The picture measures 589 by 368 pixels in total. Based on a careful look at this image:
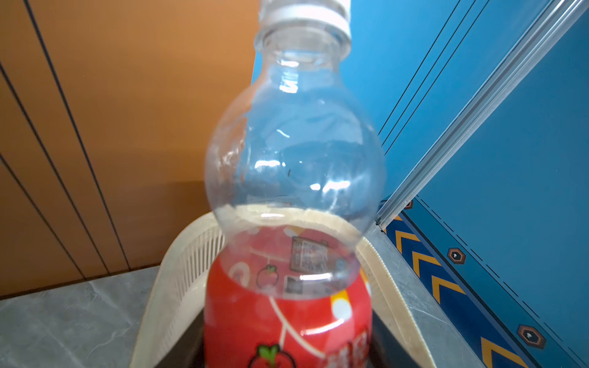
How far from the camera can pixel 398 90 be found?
1.338 ft

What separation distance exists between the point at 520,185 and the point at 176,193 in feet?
2.485

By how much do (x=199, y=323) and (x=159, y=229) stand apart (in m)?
0.405

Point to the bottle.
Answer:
[293, 159]

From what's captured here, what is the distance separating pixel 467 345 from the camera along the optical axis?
53.6cm

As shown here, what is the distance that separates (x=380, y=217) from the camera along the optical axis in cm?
79.3

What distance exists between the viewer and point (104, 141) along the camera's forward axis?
26.6 cm

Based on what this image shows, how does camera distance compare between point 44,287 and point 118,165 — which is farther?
point 44,287

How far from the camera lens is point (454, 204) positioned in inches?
23.77

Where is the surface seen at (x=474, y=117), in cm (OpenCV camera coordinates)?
(48.2, -15.1, 52.9)

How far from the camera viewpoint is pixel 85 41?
0.201m

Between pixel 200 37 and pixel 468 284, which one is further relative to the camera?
pixel 468 284

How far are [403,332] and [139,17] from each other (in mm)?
402

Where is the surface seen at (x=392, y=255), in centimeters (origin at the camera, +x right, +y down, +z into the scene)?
(34.6, 22.9, 67.5)

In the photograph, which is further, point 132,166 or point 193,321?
point 132,166

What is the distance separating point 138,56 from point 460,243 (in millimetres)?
814

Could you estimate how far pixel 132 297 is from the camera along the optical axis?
0.404 meters

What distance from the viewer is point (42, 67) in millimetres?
201
